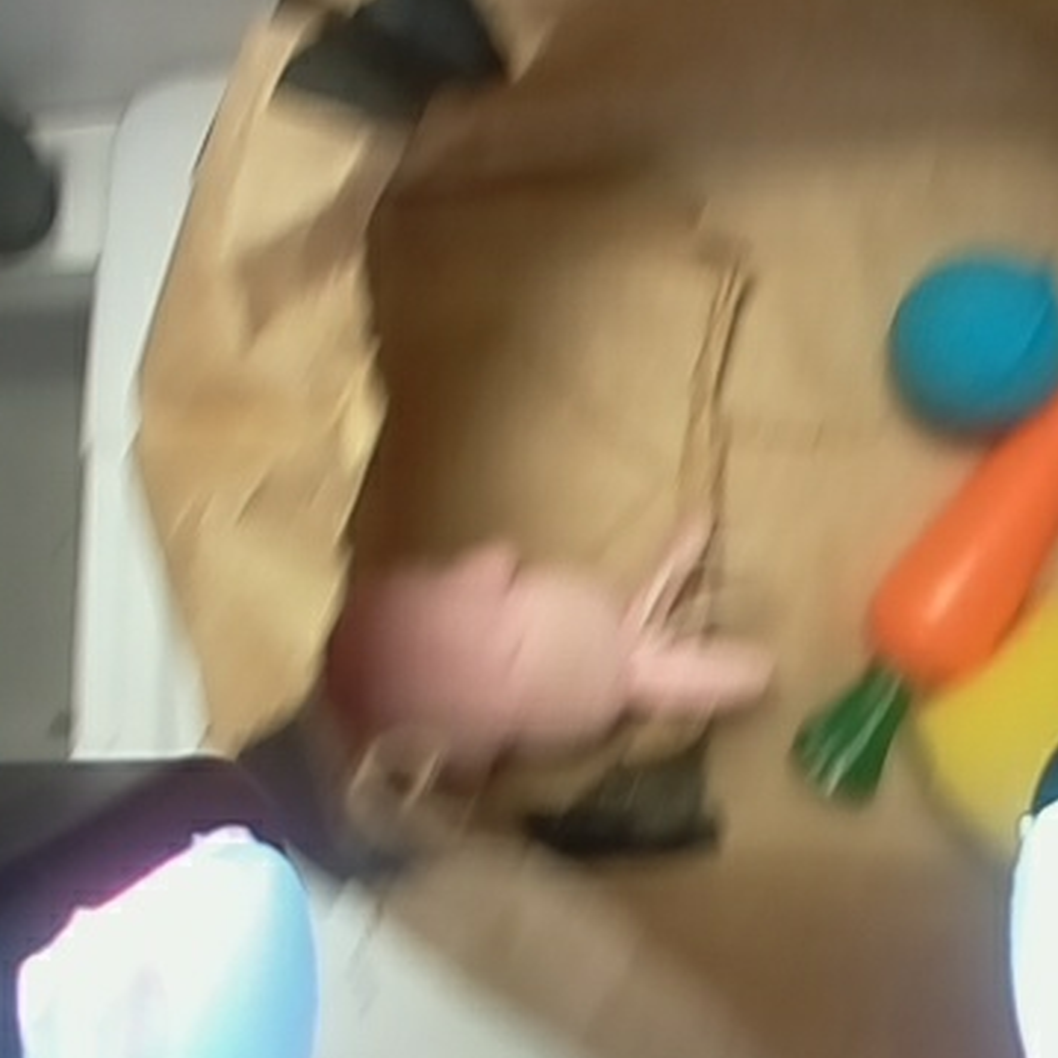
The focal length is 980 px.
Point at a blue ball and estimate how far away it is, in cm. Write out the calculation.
Position in the image: (979, 346)
Endpoints: (981, 257), (981, 428)
Apparent span = 428 − 257 = 171 px
True span ≈ 3.7 cm
Distance = focal length × true span / apparent span = 980 × 3.7 / 171 = 21.2 cm
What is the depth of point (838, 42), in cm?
22.4
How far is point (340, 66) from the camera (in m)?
0.142
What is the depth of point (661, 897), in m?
0.210
